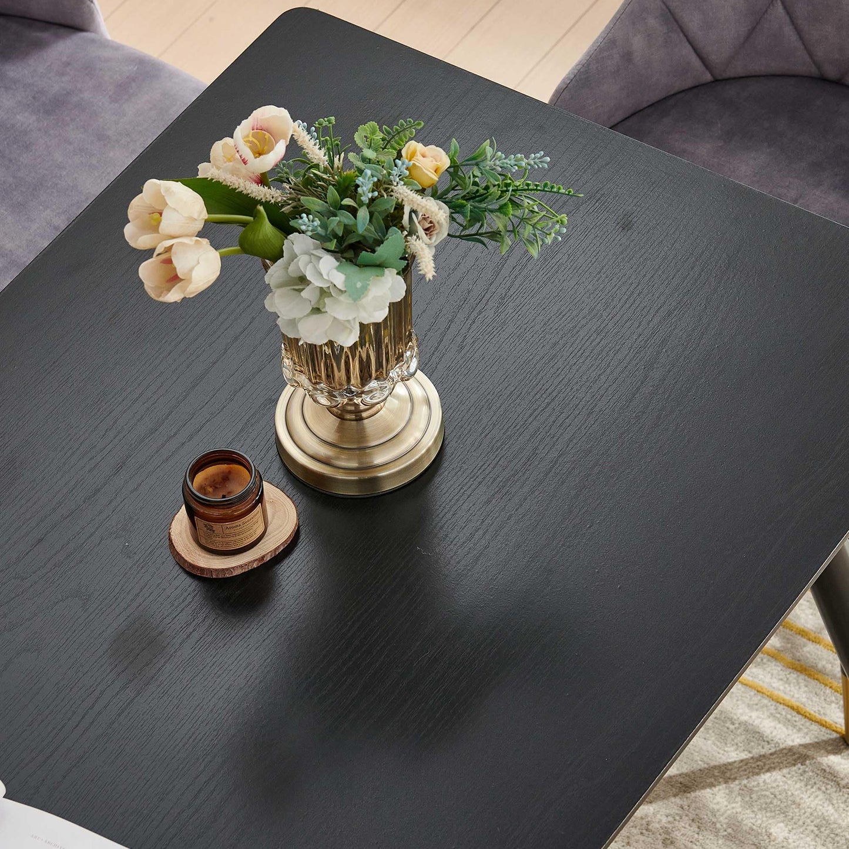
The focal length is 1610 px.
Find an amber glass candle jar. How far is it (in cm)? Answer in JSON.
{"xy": [225, 501], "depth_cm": 118.3}
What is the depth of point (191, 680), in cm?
120.4
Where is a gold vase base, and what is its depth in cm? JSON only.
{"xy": [361, 440], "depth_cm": 129.0}
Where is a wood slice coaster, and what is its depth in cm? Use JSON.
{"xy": [240, 560], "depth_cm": 124.8}
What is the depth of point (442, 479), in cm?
130.8
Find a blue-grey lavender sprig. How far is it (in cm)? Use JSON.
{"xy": [519, 161], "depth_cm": 112.7}
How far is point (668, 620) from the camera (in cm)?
122.7
